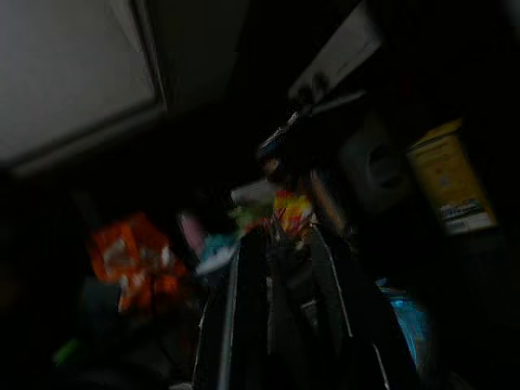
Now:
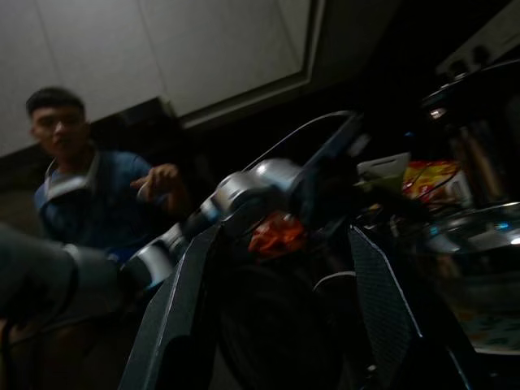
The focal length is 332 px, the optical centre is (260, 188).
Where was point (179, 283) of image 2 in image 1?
on the gripper
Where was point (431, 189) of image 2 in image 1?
[299, 222]
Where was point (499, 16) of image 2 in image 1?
[329, 46]
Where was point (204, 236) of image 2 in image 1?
on the gripper
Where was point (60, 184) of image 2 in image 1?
out of view
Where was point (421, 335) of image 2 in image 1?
on the gripper
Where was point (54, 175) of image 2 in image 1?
out of view
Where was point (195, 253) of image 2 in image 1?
on the gripper
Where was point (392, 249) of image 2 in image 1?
on the gripper
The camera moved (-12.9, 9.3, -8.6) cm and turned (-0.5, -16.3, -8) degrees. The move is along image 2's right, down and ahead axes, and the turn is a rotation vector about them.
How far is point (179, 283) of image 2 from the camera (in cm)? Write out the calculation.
In image 1: it moves with the camera, so can't triangulate
Depth ≈ 7.7 cm
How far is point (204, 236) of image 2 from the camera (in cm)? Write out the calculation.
In image 1: it moves with the camera, so can't triangulate
Depth ≈ 9.5 cm
